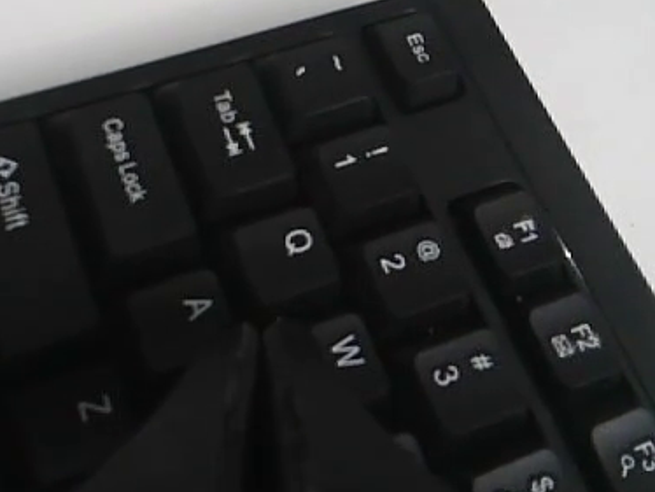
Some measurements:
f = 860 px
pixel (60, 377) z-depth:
4.8 inches.
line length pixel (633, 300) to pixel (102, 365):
3.4 inches.
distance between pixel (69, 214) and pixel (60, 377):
1.0 inches.
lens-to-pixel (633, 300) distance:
5.8 inches.
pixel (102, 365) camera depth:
4.9 inches.
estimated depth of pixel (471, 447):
5.2 inches.
